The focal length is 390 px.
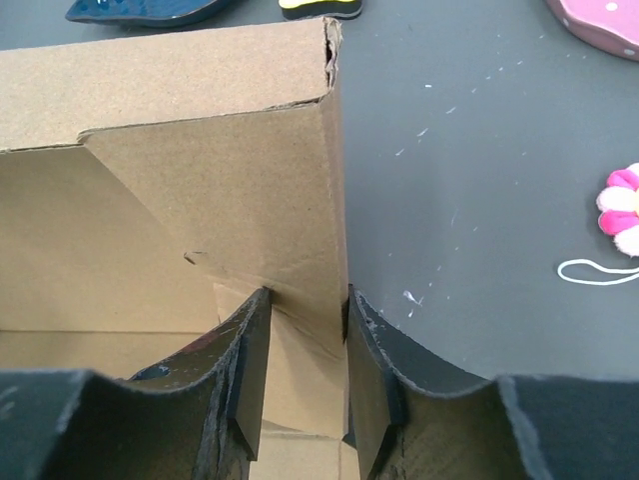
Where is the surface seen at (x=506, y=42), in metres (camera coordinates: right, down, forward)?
(0.143, -0.153, 0.295)

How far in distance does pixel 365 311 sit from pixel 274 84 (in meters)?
0.069

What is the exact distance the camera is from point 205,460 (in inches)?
2.46

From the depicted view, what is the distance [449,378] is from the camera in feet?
0.234

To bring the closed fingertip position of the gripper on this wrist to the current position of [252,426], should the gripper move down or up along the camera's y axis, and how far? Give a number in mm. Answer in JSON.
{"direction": "down", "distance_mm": 26}

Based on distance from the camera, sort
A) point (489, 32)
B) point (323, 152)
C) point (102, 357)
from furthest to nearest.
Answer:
point (489, 32) → point (102, 357) → point (323, 152)

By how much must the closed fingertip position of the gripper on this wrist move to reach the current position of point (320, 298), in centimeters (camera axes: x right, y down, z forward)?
(0.4, 0.0, -0.7)

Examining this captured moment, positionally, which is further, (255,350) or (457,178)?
(457,178)

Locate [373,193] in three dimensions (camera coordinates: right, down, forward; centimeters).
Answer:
(3.8, -3.5, 27.5)

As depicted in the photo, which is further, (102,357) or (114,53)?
(102,357)

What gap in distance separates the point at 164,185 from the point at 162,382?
0.066 metres

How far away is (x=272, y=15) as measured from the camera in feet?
1.182

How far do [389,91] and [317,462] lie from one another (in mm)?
261

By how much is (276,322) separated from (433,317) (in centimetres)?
11.8

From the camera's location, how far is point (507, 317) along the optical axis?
22.9 centimetres

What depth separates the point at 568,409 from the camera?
0.032m

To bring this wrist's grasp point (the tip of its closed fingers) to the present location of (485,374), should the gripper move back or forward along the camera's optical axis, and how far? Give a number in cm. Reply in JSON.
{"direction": "forward", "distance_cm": 7.2}

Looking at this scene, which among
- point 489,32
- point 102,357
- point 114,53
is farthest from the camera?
point 489,32

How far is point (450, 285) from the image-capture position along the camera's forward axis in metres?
0.242

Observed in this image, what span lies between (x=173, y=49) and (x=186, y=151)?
4.3cm

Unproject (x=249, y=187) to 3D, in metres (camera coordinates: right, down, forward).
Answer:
(-0.020, -0.016, 0.112)

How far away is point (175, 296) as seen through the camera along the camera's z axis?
8.69 inches

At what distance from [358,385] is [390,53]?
0.288 m

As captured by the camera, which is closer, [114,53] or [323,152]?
[323,152]

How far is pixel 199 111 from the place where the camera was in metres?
0.099

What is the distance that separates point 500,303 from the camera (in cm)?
23.2

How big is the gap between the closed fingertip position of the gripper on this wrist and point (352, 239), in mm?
123
